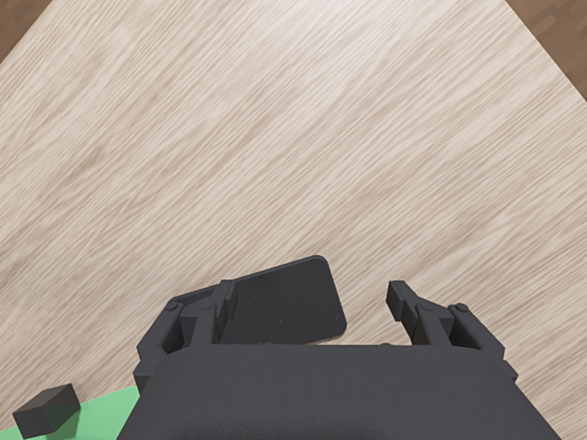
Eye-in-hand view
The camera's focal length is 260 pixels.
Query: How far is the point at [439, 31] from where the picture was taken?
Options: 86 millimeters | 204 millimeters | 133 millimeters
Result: 204 millimeters
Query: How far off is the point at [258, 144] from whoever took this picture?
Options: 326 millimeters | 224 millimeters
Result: 224 millimeters
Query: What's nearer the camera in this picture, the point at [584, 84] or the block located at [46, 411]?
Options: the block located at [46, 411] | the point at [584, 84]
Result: the block located at [46, 411]
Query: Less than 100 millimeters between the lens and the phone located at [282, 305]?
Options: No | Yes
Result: No
